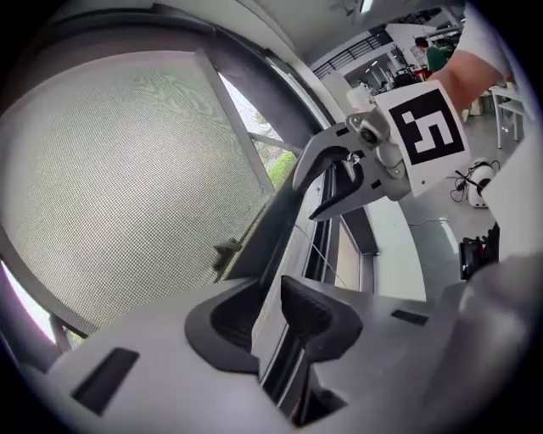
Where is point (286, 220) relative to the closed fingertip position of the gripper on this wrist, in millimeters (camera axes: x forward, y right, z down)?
(30, 10, -47)

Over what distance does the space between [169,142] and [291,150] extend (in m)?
0.43

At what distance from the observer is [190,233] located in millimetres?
335

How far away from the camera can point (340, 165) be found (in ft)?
1.50

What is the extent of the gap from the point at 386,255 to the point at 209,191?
1048mm

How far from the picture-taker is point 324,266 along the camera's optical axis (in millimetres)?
196

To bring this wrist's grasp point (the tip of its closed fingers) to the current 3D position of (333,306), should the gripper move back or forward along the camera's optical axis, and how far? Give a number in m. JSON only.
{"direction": "back", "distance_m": 0.055}

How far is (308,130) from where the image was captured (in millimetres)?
405

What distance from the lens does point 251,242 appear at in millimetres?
115

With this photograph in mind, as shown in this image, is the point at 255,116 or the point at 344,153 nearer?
the point at 344,153

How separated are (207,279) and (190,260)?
80mm

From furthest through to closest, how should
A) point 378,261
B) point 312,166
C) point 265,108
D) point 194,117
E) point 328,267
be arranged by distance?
point 378,261
point 265,108
point 194,117
point 328,267
point 312,166

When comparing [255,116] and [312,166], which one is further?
[255,116]

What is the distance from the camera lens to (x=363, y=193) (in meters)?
0.13

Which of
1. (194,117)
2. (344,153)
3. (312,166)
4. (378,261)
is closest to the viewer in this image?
(344,153)

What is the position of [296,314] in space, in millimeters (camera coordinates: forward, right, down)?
(79, 19, 73)

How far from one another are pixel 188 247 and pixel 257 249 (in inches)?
12.19

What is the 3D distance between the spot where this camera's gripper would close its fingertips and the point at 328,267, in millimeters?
138

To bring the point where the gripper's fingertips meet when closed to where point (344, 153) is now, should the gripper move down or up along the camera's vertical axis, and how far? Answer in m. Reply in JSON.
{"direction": "up", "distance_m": 0.127}

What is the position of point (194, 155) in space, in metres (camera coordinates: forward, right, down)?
(0.348, -0.236, -0.187)

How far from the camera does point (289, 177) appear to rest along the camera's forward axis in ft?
0.54

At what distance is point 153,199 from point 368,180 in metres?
0.42

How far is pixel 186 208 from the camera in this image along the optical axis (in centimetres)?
32.8

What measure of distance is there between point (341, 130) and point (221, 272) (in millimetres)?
443

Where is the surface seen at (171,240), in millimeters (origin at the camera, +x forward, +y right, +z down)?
(288, -259, 67)

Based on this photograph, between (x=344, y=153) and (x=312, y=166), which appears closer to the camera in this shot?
(x=344, y=153)

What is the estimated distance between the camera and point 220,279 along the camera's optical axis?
36.1 cm
